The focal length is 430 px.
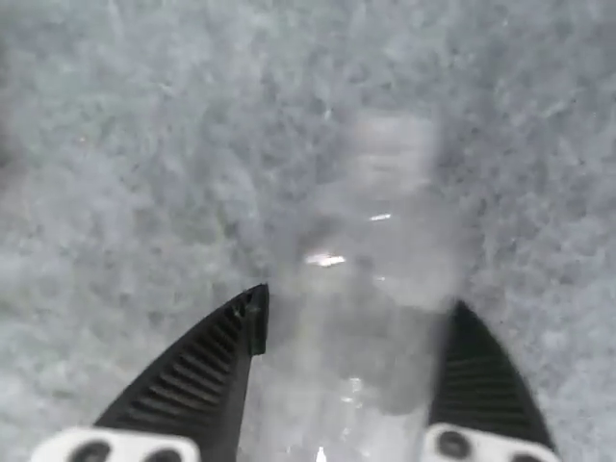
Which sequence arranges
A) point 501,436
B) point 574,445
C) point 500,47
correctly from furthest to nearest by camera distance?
point 574,445 > point 500,47 > point 501,436

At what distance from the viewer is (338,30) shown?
0.109 m

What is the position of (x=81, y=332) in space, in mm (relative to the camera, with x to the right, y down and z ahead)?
(-75, 32, 139)

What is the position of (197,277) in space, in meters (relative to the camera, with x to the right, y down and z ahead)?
(-0.036, 0.014, 0.132)

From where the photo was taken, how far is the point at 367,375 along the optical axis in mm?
138

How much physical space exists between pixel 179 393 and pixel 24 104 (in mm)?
87

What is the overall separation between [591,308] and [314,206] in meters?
0.093

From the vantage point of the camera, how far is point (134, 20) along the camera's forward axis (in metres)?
0.108

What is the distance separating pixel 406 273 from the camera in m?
0.131

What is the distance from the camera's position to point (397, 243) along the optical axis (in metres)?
0.128

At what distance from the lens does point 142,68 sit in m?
0.112

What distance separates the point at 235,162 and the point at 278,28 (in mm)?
36

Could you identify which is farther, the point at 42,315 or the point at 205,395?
the point at 42,315

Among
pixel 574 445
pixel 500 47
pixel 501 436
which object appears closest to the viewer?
pixel 501 436

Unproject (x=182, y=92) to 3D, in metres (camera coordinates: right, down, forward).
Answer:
(-0.035, -0.036, 0.114)

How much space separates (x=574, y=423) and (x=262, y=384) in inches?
4.37

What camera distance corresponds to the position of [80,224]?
0.126 metres

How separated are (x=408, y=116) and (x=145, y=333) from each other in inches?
4.07

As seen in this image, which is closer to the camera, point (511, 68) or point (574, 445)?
point (511, 68)

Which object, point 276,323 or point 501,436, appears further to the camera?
point 276,323

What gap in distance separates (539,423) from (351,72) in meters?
0.089

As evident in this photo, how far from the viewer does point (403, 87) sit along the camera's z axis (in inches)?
4.46

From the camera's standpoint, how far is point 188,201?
12.4 cm
